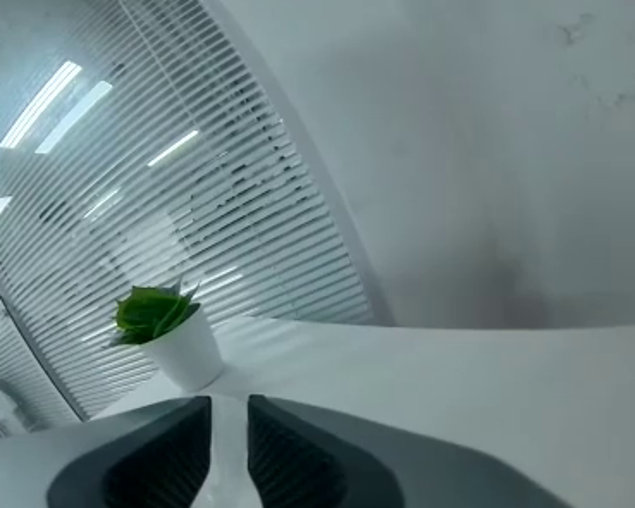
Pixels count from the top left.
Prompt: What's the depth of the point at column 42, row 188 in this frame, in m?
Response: 0.436

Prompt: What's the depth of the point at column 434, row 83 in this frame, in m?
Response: 0.457

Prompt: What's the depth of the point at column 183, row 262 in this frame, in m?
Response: 0.529

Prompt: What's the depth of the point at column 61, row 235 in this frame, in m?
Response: 0.472

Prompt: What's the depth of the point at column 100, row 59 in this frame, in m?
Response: 0.398

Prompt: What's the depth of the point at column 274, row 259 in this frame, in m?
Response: 0.550

